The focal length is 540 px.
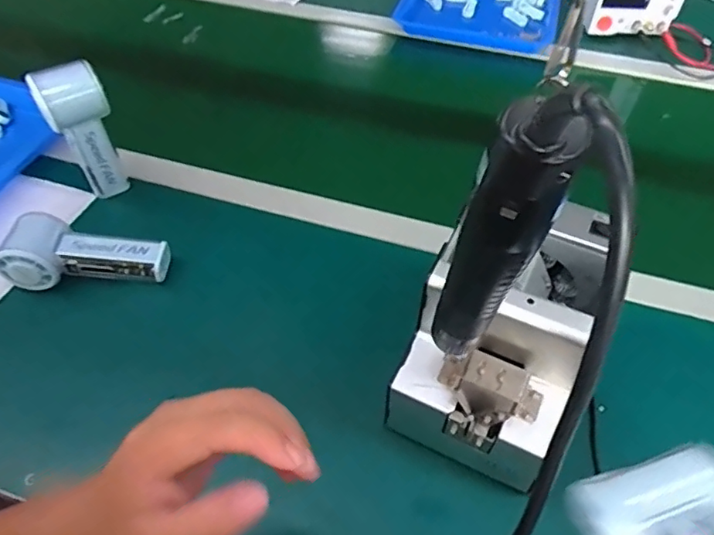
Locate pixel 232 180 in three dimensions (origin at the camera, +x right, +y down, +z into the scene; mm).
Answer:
(-144, -101, 630)

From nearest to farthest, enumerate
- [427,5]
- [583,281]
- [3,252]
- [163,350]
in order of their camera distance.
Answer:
[583,281] → [3,252] → [163,350] → [427,5]

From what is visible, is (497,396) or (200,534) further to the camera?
(497,396)

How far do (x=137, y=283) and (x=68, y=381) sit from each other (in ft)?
0.44

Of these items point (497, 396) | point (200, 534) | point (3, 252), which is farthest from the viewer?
point (3, 252)

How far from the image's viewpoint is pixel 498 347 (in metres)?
0.42

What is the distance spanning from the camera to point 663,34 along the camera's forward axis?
879 millimetres

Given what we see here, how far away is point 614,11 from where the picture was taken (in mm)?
864

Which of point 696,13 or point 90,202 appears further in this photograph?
point 696,13

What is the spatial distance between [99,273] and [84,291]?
0.03 m

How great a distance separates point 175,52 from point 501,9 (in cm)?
57.9

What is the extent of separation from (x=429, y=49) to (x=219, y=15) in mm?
365

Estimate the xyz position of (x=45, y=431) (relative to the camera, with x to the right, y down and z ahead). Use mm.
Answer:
(-337, 178, 589)

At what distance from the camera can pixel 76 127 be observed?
0.57 metres

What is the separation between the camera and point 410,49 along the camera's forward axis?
37.58 inches

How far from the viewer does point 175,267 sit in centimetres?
57.6

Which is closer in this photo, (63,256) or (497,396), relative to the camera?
(497,396)

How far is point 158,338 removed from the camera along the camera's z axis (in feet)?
1.99

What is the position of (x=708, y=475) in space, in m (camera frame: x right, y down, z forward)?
(0.149, 0.088, 0.231)

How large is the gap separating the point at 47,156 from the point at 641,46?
2.950 feet

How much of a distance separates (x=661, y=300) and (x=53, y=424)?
0.66 meters

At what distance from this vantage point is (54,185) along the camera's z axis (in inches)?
24.97

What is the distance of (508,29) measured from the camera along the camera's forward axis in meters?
0.92
